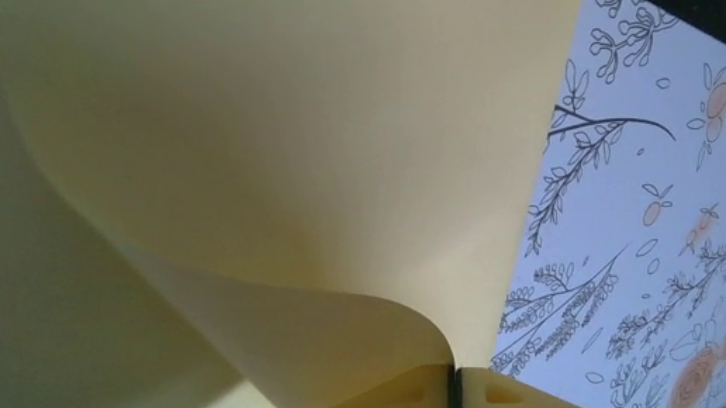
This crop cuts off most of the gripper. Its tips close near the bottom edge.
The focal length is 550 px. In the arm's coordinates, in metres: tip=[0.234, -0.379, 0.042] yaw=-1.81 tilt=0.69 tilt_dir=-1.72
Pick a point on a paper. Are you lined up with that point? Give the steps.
Paper: at (709, 196)
Spot straight below the gripper: (374, 326)
Error right in the picture: about 0.137 m
Error up in the picture: about -0.009 m (measured parallel to the ground, though from here the point appears above the landing spot)
Picture right, in the arm's axes = (cos(yaw), sin(yaw)) = (cos(-1.81), sin(-1.81)) = (-0.237, -0.972)
Picture up, in the arm's axes = (-sin(yaw), cos(yaw)) = (0.972, -0.237)
Move = error right * picture right + error up * picture up = 0.137 * (-0.237, -0.972) + (-0.009) * (0.972, -0.237) = (-0.041, -0.131) m
Target = tip + move = (0.234, -0.379) + (-0.041, -0.131) = (0.193, -0.510) m
Distance to move = sqrt((-0.041)^2 + (-0.131)^2) = 0.137 m
Lined up (within 0.02 m)? 0.137 >= 0.02, so no
